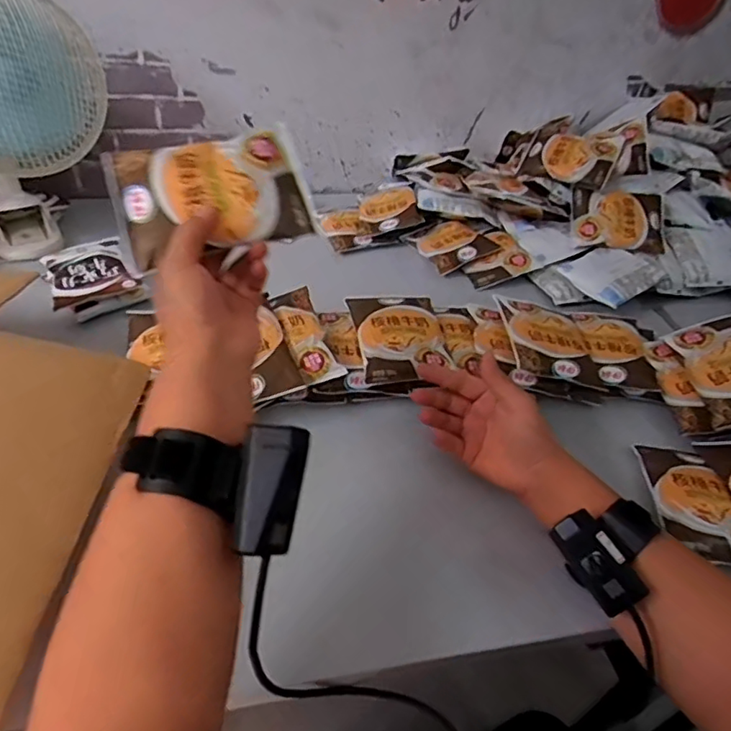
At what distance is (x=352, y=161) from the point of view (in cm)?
100.7

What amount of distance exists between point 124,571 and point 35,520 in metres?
0.139

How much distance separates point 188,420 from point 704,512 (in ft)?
1.453

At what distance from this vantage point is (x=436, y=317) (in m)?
0.640

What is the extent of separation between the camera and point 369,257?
0.846 metres

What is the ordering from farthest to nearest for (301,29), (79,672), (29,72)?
(301,29)
(29,72)
(79,672)

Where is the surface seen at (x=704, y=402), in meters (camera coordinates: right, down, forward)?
(0.339, 0.037, 0.574)

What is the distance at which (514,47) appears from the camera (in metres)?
0.957

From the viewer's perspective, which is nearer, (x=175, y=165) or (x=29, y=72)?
(x=175, y=165)

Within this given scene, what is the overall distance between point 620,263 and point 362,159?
481 millimetres

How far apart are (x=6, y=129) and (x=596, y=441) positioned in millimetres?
789

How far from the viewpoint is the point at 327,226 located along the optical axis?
87.5 cm

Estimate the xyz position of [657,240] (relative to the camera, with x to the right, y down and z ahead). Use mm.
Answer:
(412, -176, 808)

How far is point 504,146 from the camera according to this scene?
1009 millimetres

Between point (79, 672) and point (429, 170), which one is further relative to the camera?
point (429, 170)

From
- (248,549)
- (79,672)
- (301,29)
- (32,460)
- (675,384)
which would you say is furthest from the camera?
(301,29)

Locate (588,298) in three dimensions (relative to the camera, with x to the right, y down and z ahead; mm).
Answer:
(290, -87, 745)

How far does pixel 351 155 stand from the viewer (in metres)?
1.000

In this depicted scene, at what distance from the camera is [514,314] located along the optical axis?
0.631 metres

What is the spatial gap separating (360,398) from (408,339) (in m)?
0.079

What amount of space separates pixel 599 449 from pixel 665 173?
515 millimetres

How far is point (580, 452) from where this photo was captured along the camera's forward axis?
1.971 ft

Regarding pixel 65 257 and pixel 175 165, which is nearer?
pixel 175 165
